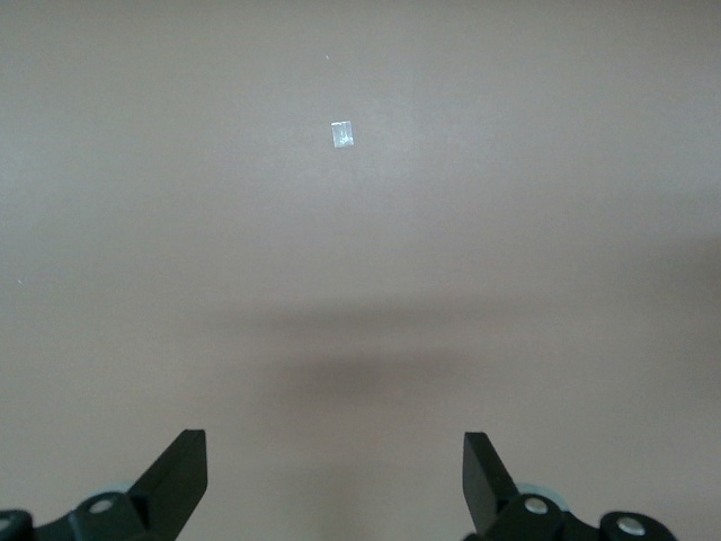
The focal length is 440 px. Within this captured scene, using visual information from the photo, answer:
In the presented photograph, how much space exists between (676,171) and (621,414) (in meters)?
0.324

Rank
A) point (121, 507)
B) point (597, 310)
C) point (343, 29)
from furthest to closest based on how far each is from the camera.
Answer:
1. point (597, 310)
2. point (343, 29)
3. point (121, 507)

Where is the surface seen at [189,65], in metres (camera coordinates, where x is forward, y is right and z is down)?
(0.532, -0.214, -0.257)

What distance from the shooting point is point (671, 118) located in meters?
0.527

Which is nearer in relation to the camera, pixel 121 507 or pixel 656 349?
pixel 121 507

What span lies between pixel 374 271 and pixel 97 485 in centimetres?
50.9

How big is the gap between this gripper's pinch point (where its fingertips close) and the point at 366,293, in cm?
41.0

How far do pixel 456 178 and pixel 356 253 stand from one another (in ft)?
0.515

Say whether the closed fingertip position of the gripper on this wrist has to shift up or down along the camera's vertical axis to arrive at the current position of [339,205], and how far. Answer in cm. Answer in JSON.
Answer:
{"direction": "up", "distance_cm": 15.1}

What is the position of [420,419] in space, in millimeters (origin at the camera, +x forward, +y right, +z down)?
(598, 78, 198)

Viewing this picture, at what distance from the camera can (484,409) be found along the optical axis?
0.593 metres

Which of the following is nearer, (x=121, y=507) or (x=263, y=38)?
(x=121, y=507)

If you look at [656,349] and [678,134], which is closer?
[678,134]

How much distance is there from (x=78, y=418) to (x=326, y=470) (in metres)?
0.358

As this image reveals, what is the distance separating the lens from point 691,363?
0.576m

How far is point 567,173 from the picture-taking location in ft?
1.775

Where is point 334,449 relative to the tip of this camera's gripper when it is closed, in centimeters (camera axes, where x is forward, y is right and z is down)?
(44.4, -3.2, 18.0)

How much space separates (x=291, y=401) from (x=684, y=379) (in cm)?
53.1

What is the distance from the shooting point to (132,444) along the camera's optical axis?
2.019ft

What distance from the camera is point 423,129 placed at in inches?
21.15

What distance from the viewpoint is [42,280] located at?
58.0cm

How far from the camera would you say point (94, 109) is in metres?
0.543

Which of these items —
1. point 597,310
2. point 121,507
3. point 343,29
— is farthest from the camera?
point 597,310

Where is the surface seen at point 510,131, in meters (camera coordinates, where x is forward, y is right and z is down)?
(0.535, 0.181, -0.177)

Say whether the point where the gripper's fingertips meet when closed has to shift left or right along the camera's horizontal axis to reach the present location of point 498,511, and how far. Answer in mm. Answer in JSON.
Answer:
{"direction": "right", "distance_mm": 45}

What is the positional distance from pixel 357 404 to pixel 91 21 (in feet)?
1.920

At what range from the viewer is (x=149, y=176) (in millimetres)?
555
